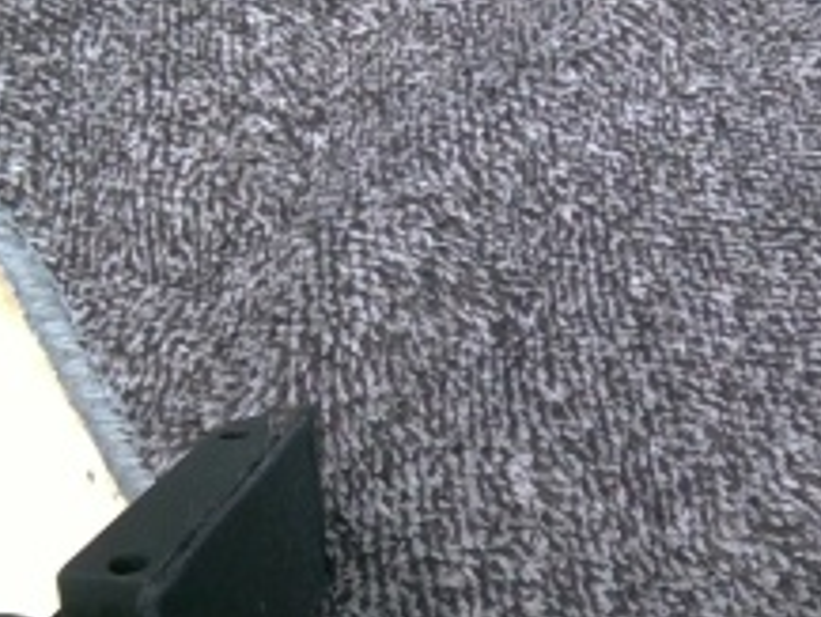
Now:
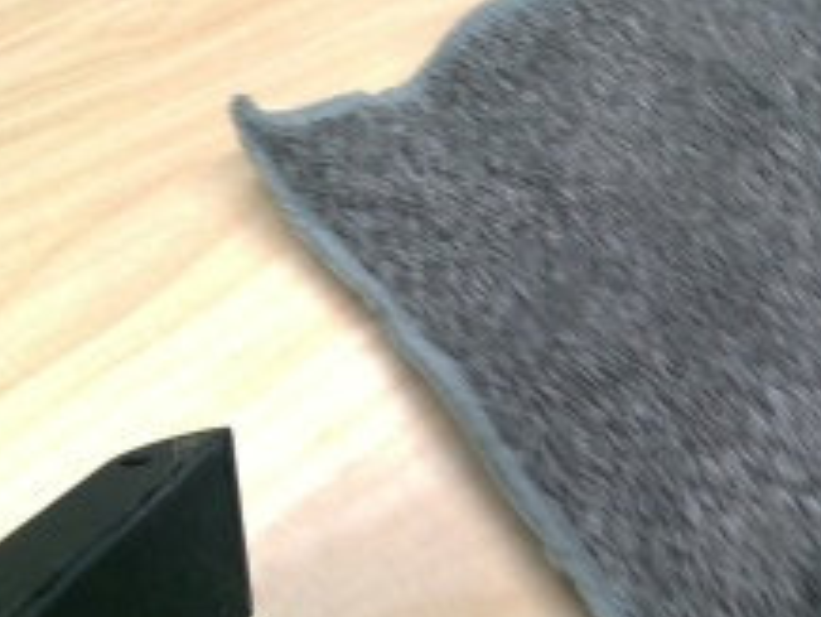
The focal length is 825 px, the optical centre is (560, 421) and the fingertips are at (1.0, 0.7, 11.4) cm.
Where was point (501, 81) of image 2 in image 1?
out of view
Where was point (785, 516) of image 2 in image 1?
[262, 146]
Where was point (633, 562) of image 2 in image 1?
[65, 212]
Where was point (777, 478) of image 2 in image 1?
[256, 107]
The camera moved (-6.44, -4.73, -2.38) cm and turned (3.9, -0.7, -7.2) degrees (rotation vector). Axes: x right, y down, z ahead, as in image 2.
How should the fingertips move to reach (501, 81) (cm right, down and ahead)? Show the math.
Same point in image 1: out of view, so can't triangulate
Estimated depth ≈ 20.3 cm
Right of the camera = (x - centre x) * depth / focal length = (501 - 560) * 20.3 / 825 = -1.5 cm
Down from the camera = (y - centre y) * depth / focal length = (81 - 421) * 20.3 / 825 = -8.4 cm
From the fingertips = (right, down, depth) - fingertips = (-1.5, -8.4, 20.3) - (1.0, 0.7, 11.4) = (-2.5, -9.1, 8.9) cm
Between the fingers? no
